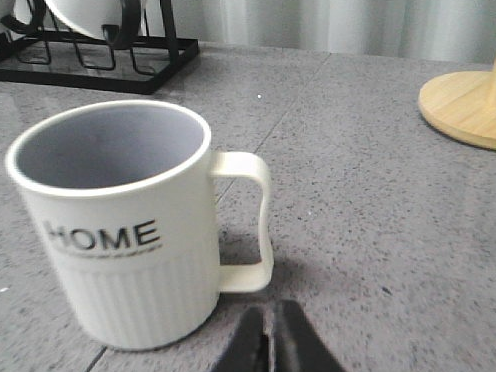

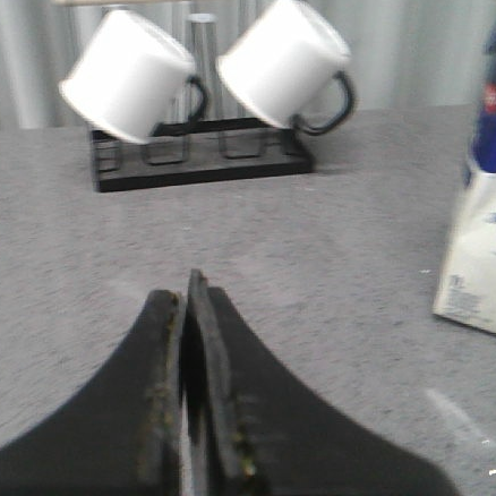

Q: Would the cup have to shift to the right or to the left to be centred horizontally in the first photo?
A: right
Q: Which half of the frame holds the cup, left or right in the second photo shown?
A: left
